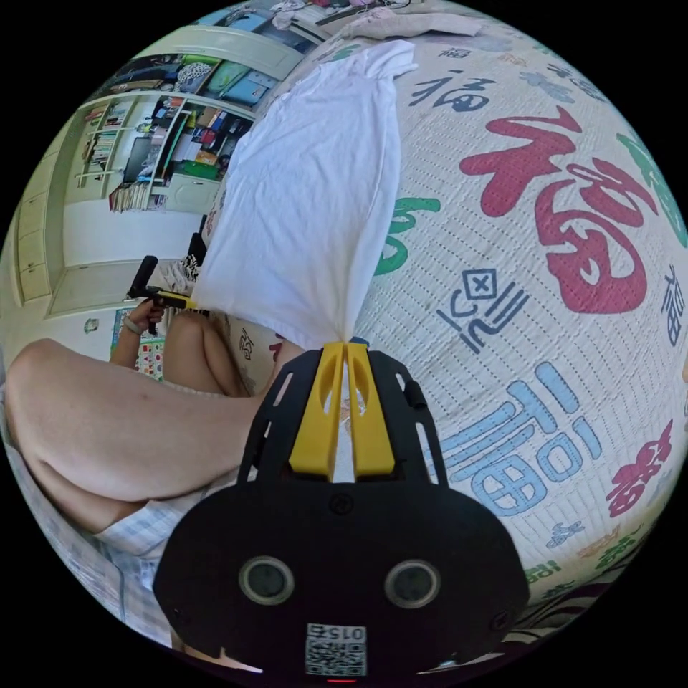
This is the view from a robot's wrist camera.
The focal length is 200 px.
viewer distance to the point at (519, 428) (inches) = 4.8
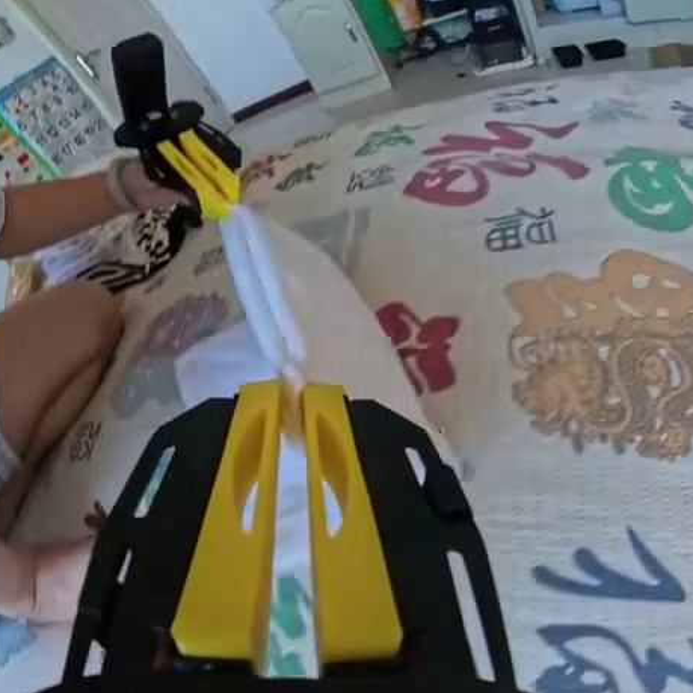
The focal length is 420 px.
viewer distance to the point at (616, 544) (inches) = 7.6
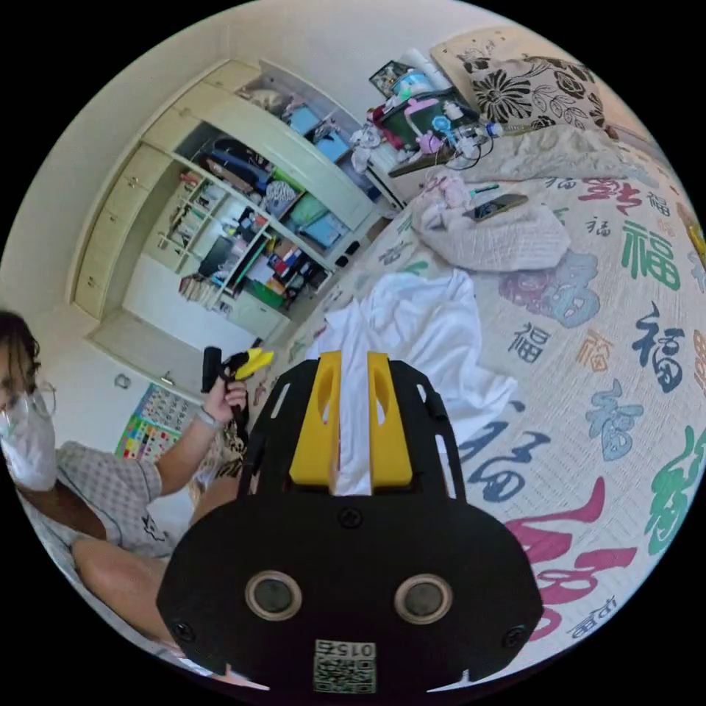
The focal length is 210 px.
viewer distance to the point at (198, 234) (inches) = 64.9
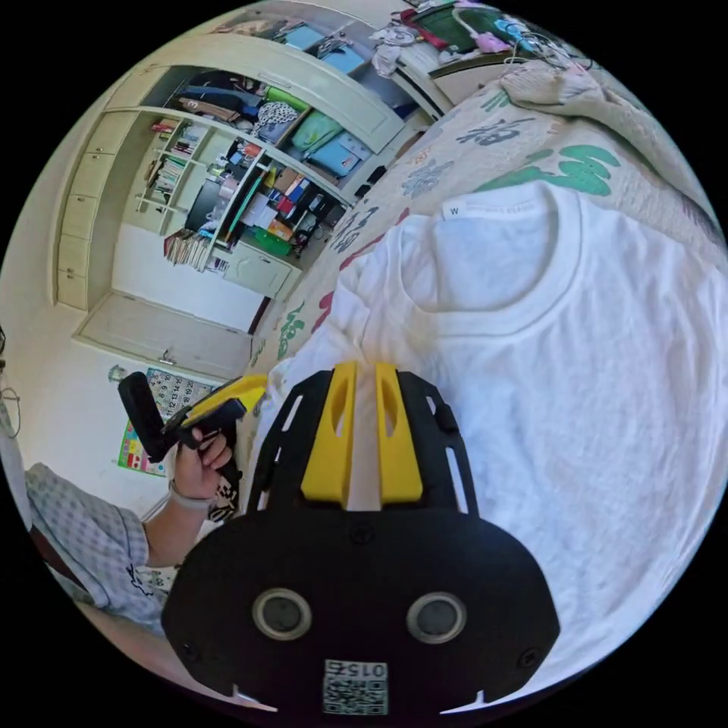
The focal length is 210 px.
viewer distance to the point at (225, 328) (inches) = 96.3
